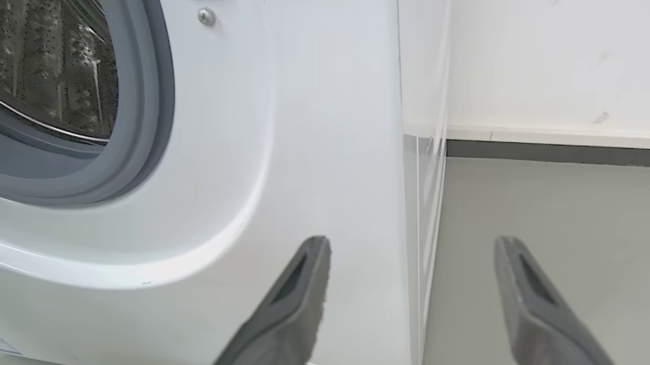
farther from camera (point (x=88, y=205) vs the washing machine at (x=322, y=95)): point (x=88, y=205)
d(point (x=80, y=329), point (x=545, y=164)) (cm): 82
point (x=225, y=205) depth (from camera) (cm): 32
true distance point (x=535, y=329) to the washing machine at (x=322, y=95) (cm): 17
